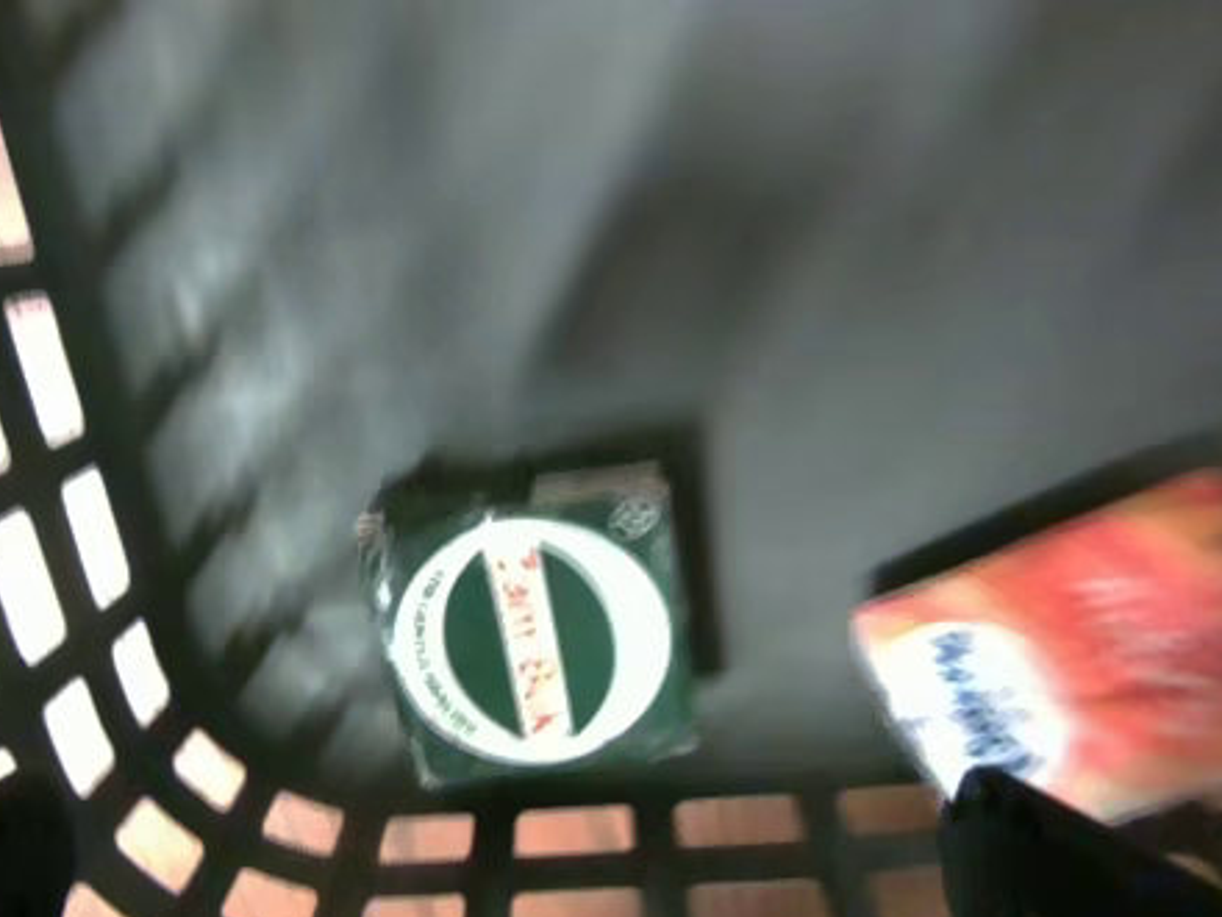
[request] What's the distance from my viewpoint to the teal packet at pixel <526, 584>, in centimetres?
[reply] 18.0 centimetres
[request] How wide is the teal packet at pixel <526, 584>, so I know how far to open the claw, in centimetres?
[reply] 6.1 centimetres
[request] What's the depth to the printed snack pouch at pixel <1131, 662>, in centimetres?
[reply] 16.0 centimetres
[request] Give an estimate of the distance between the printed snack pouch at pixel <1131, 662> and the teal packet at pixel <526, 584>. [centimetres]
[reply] 11.0 centimetres
